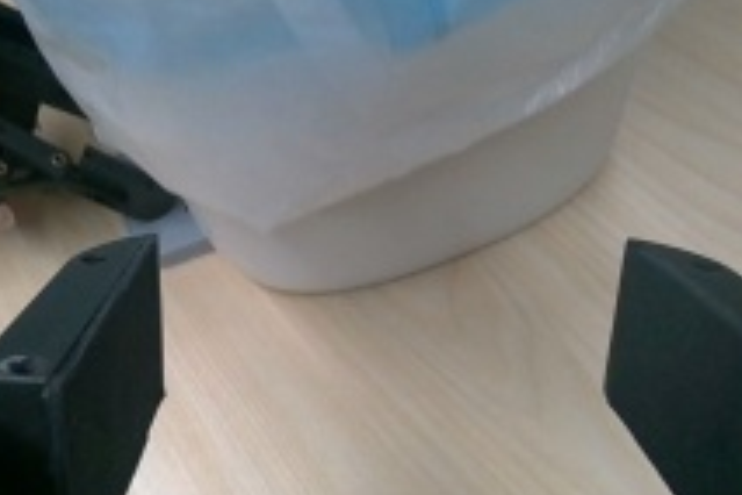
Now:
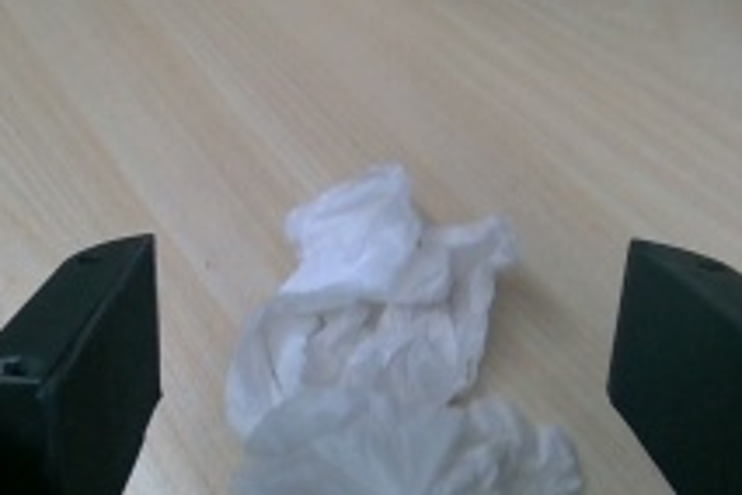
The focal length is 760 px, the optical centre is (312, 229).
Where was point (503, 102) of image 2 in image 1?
[413, 464]
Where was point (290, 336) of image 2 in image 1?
out of view
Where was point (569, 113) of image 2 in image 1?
[459, 476]
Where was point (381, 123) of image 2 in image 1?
[325, 476]
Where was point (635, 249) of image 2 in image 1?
on the gripper
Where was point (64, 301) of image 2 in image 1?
on the gripper
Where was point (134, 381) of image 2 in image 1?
on the gripper
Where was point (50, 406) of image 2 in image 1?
on the gripper
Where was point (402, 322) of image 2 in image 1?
out of view
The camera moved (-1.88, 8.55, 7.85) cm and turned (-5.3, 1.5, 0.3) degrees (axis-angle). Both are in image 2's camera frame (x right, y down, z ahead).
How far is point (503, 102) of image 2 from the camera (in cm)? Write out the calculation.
Same point in image 1: (413, 464)
Lens distortion: small
Without the rotation = (413, 464) rotated by (5.3, -1.5, -0.3) degrees = (392, 388)
Parallax in y = 388 − 102 = 286 px
Pixels from centre = 388 − 229 = 159 px
Depth = (focal length × move down − pixels from centre × move ahead) ÷ parallax = (760 × 8.55 − 159 × 7.85) ÷ 286 = (6498 − 1248.15) ÷ 286 = 5249.85 ÷ 286 = 18.4 cm
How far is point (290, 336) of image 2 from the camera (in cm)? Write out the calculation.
Same point in image 1: out of view, so can't triangulate
Depth ≈ 13.9 cm
